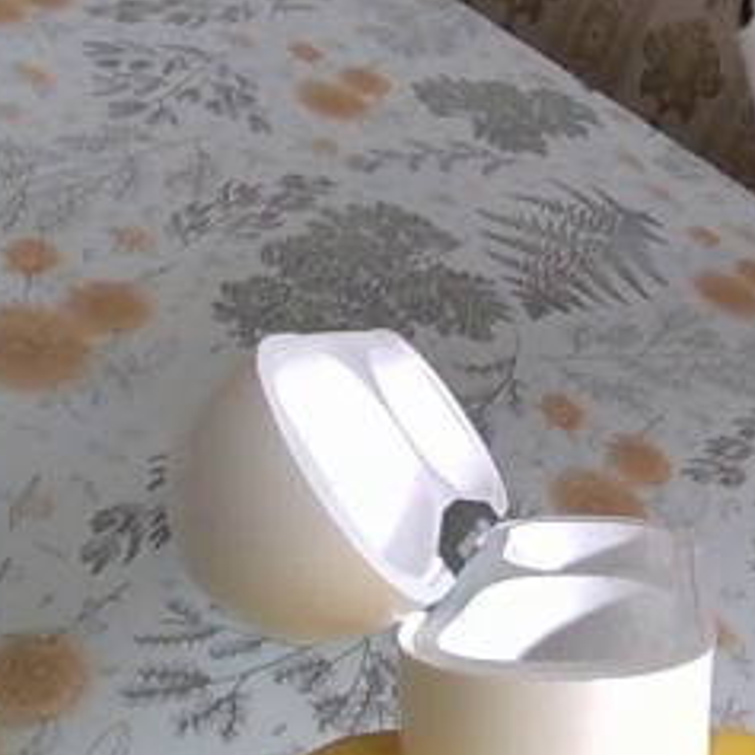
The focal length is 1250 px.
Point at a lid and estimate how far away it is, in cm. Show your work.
Pixel: (383, 447)
Edge pixels: (311, 336), (461, 561)
Size in the image = √((461 - 311)² + (561 - 336)²) = 270 px
Actual size ≈ 2.0 cm
Depth = focal length · actual size / size in the image = 1250 · 2.0 / 270 = 9.3 cm
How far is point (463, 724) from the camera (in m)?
0.076
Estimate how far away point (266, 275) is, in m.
0.528
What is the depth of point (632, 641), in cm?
8.5
